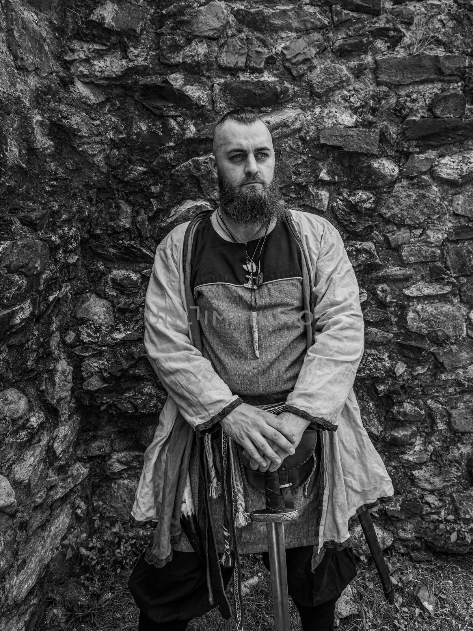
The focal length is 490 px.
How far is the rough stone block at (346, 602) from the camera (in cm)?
231.1
